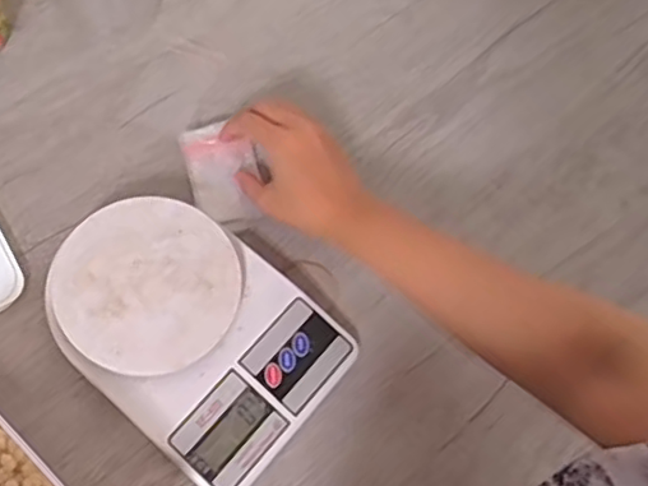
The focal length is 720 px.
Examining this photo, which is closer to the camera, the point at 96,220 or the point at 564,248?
the point at 96,220

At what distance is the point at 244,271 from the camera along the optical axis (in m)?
0.523

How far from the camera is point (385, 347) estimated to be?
54.1cm

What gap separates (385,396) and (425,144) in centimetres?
21.8

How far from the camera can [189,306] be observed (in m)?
0.504

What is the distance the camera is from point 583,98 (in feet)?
2.174

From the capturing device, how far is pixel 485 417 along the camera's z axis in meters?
0.538

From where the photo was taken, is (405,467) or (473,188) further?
(473,188)

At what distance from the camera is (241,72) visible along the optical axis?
640 millimetres

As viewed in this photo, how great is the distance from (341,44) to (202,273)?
274 mm

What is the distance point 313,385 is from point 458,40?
34.9 centimetres

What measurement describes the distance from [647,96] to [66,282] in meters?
0.512

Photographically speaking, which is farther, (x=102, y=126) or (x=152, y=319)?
(x=102, y=126)

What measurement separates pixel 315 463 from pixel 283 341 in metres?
0.086

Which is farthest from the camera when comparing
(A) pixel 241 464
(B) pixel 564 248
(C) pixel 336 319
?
(B) pixel 564 248

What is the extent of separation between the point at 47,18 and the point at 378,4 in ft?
1.008

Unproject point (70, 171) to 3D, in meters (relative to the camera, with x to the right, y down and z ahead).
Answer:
(-0.212, -0.060, 0.581)

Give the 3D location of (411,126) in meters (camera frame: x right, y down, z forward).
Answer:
(0.071, -0.098, 0.631)

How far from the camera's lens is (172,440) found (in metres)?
0.476

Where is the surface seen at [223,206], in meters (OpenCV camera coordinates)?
(-0.082, -0.030, 0.577)

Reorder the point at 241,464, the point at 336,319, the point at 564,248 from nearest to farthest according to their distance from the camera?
the point at 241,464
the point at 336,319
the point at 564,248

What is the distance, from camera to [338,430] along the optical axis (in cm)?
51.4

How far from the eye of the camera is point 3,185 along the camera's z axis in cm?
56.0
